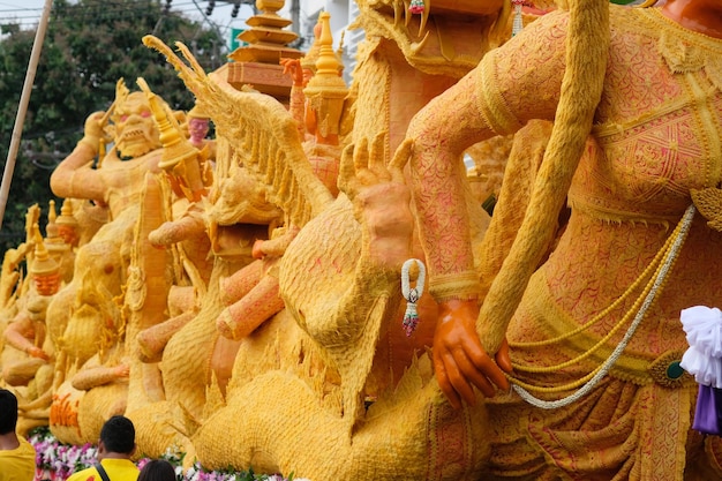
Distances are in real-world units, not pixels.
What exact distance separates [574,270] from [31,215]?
7.51 m

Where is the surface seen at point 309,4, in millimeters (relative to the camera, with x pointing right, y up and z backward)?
(-797, 3671, -19047)

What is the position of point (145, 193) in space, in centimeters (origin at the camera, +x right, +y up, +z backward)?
(-124, 27, -705)

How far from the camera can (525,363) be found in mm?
3836

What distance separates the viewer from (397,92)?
448 centimetres

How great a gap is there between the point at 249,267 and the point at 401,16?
1.82 meters

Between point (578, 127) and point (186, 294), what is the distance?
3.59 metres

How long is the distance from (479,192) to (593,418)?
1770 millimetres

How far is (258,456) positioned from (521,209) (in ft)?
5.00

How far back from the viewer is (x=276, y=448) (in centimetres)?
465

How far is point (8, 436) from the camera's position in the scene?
4191 mm

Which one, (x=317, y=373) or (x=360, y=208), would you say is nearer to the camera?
(x=360, y=208)

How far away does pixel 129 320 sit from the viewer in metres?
7.25

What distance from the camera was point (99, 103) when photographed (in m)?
17.3

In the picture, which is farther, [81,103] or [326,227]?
[81,103]

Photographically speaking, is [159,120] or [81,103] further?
[81,103]

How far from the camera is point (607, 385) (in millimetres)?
3719

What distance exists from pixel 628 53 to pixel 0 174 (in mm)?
16360

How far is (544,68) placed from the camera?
11.5 ft

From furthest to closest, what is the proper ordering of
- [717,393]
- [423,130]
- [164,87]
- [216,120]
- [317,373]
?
[164,87]
[216,120]
[317,373]
[423,130]
[717,393]

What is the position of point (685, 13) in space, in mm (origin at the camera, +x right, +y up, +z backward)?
(947, 662, -3576)

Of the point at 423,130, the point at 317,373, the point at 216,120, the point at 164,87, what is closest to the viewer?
the point at 423,130

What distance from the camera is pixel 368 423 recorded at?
416 centimetres
